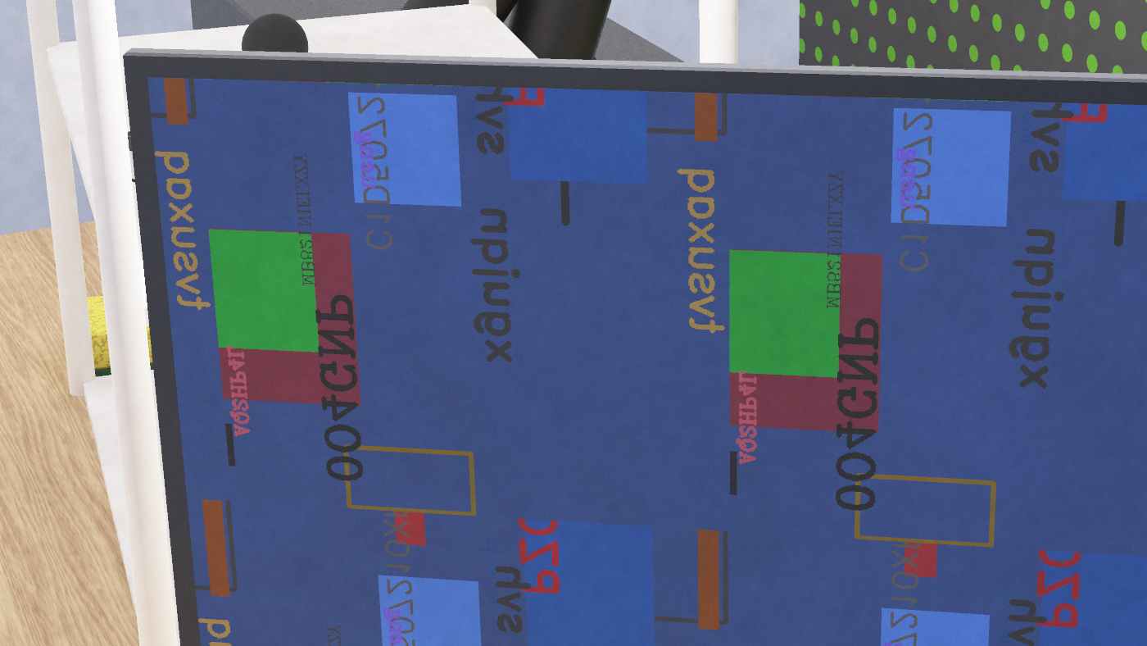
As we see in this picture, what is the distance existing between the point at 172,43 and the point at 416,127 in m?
0.692

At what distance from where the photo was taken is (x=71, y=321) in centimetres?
161.6

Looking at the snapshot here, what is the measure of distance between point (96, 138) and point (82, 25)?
5.1 centimetres

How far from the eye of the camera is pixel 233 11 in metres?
2.945

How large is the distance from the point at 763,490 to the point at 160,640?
379mm

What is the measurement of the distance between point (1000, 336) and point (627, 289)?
0.137 m

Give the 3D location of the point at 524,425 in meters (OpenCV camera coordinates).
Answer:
(-0.019, 0.039, 0.930)

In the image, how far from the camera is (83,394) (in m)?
1.636

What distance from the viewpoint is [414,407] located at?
93.5 cm

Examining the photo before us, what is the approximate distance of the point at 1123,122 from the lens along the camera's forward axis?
843mm

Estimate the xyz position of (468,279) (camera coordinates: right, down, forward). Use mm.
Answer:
(-39, -16, 911)

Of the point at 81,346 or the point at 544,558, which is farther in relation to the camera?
the point at 81,346

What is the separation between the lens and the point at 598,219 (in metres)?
0.893

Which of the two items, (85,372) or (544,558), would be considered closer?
(544,558)

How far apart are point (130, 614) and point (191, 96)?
520 mm

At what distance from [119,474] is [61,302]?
16.9 cm

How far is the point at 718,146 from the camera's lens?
874 mm

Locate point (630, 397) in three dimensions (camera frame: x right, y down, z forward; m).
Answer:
(0.021, 0.028, 0.917)

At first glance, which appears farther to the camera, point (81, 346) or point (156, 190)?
point (81, 346)

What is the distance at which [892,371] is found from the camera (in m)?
0.894

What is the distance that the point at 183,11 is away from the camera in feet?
14.508
